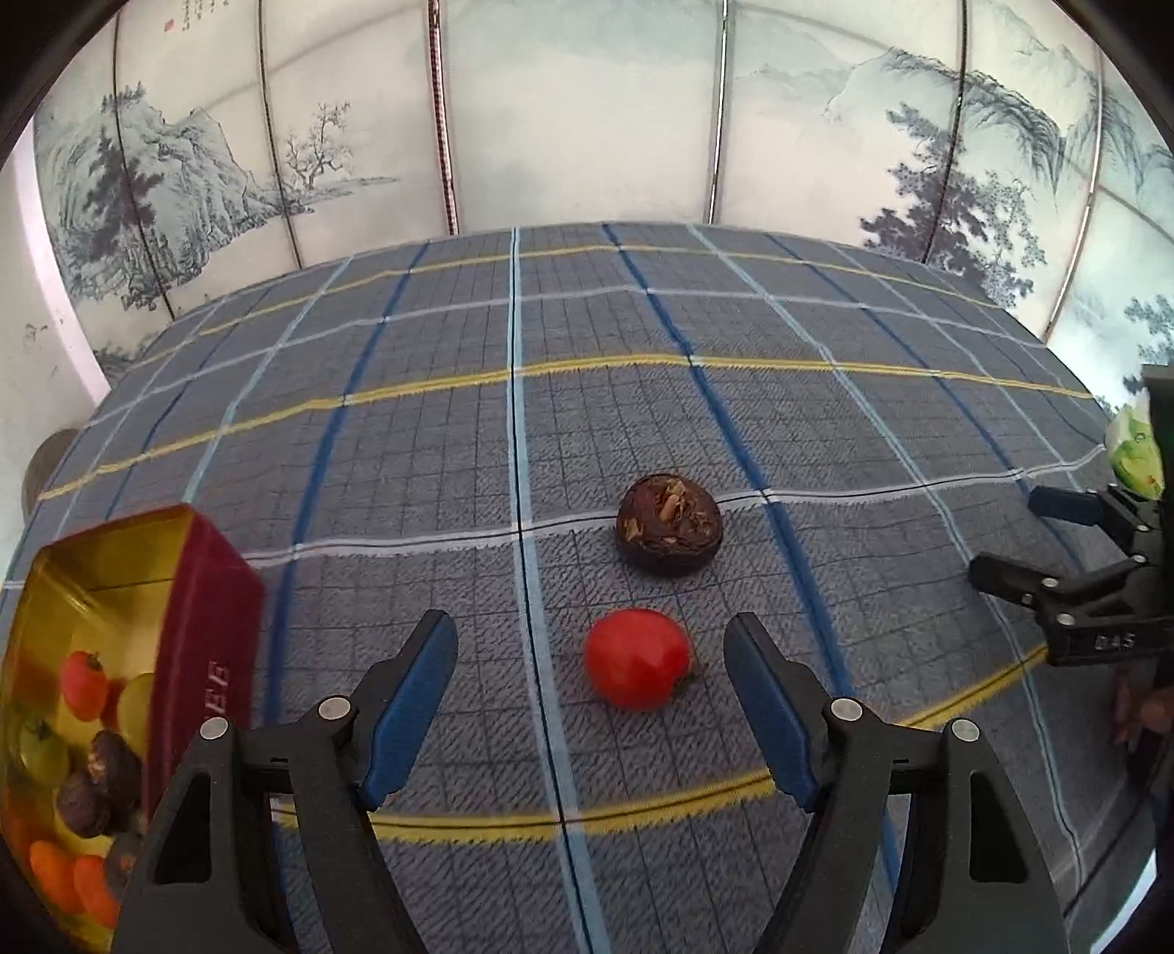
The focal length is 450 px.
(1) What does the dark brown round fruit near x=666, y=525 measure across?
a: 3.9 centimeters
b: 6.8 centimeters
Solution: a
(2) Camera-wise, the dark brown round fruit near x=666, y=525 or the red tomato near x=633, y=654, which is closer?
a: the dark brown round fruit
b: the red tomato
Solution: b
